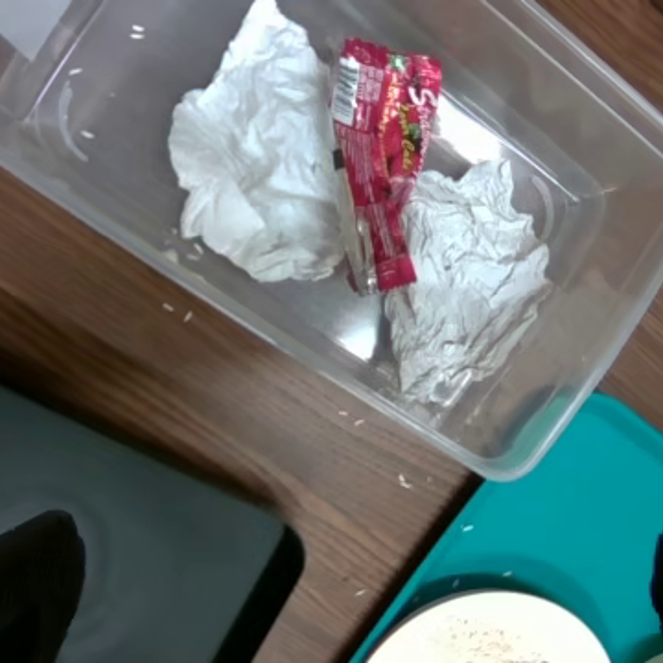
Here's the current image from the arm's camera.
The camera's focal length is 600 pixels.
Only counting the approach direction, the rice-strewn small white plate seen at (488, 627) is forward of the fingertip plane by 0.195 m.
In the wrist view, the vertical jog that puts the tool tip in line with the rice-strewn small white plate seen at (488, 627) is 0.272 m down.
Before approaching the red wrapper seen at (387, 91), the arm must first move 0.009 m to the right and 0.048 m up.
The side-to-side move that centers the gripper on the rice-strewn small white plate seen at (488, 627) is 0.078 m to the right.
